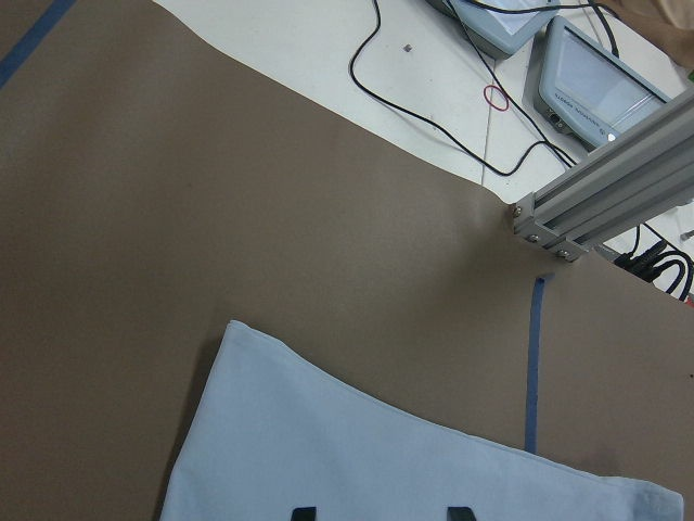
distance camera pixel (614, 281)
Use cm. Roughly 46.3 cm from the viewpoint.
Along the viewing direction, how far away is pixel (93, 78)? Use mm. 316 mm.
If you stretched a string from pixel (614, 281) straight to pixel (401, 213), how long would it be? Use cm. It's about 22.5 cm.
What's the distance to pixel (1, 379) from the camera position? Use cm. Roughly 23.5 cm from the viewpoint.
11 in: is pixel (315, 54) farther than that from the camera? Yes.
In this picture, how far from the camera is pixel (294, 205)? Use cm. About 34.5 cm.
